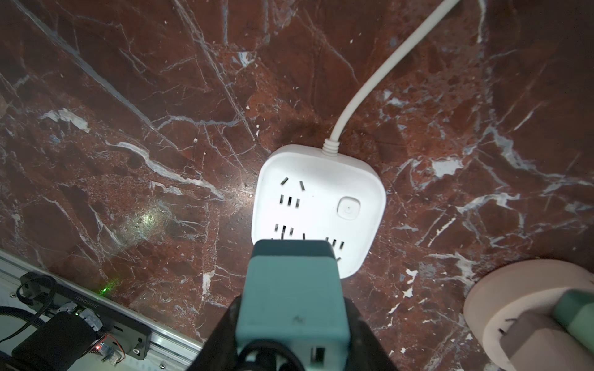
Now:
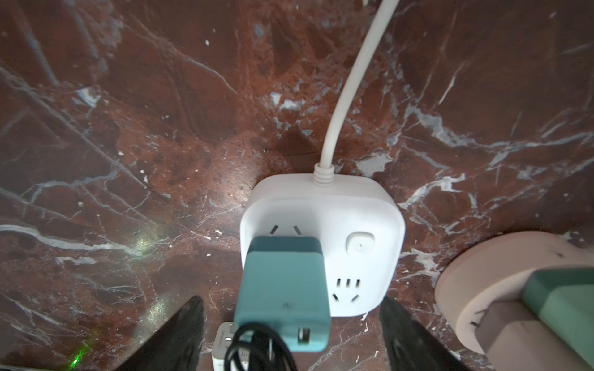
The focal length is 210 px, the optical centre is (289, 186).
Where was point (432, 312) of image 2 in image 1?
[456, 322]
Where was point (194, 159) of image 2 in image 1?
[303, 126]
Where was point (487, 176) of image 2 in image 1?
[539, 201]
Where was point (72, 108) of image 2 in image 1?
[228, 64]
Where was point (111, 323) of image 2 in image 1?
[165, 256]
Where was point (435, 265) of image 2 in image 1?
[472, 274]
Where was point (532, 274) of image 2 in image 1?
[566, 292]
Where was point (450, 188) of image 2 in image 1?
[504, 204]
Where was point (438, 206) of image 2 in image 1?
[490, 218]
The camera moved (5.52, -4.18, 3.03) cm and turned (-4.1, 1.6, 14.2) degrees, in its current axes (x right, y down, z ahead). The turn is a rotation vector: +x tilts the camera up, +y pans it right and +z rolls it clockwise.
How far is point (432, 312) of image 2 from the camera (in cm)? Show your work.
Same point in image 1: (456, 322)
Lens distortion: small, but non-square pixels can throw off triangulation
Depth by eye ≈ 19.6 cm
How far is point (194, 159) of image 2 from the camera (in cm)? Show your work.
Same point in image 1: (303, 126)
Lens distortion: small
Without the rotation = (303, 126) rotated by (4.1, -1.6, -14.2) degrees = (280, 109)
Parallax in x = 280 - 194 = 86 px
Pixels from centre = 280 - 289 = -9 px
Depth = (focal length × move right - pixels from centre × move ahead) / parallax = (210 × 5.52 - (-9) × 3.03) / 86 = (1159.2 - (-27.27)) / 86 = 1186.47 / 86 = 13.8 cm
